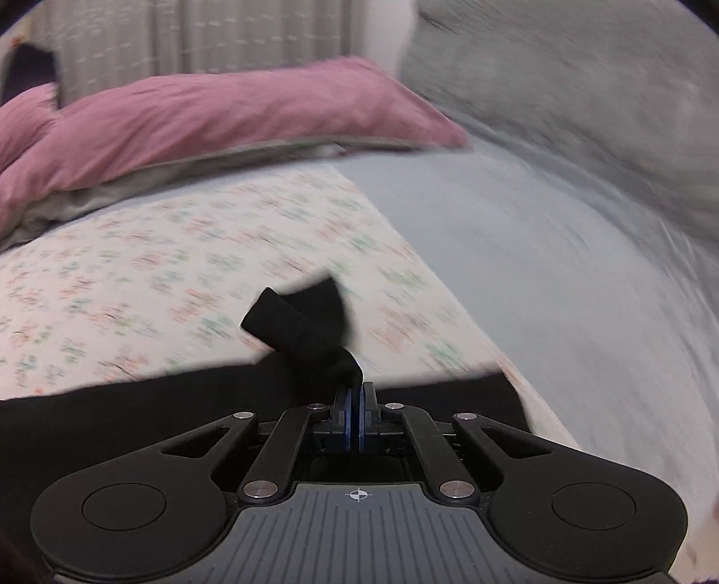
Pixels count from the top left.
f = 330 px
> What's the depth to the point at (584,112) in millimeters?
551 mm
> What depth does the camera see the spot at (109,505) at in millimeters?
41 mm
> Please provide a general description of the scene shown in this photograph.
The photograph shows a black gripper in the foreground, with dark fabric at its fingertips, above a surface covered in floral-patterned cloth. Pink fabric lies towards the back in front of a pale curtain, and a plain pale grey-blue surface extends to the right.
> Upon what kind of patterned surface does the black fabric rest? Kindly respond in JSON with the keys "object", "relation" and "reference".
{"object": "black fabric", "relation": "on", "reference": "floral-patterned cloth"}
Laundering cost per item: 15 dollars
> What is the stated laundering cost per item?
15 dollars
> How far is the spot at (212,391) from me, looking through this camera in millimeters?
215 mm
> Which of the two, the pale blue sheet at (539,270) or the point at (202,121), is further from the camera?
The point at (202,121)
